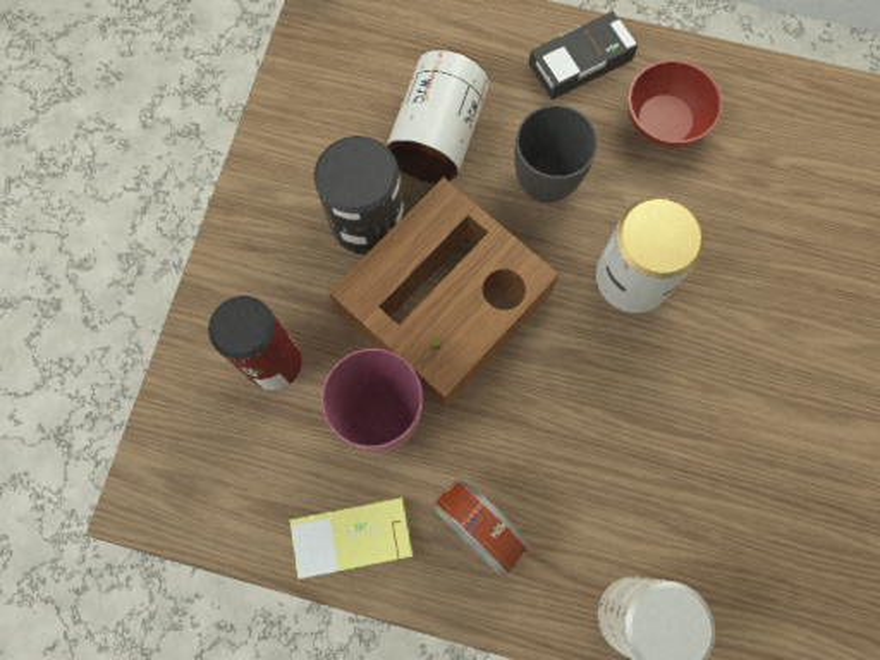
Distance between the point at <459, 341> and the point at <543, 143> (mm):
230
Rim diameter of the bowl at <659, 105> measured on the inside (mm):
87
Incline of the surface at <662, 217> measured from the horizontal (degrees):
0
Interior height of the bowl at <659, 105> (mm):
34
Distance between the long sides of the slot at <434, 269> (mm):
26
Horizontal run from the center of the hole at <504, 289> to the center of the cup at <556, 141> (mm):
142
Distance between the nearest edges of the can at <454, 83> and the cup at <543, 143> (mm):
47
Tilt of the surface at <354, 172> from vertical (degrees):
90
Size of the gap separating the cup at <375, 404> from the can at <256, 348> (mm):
53
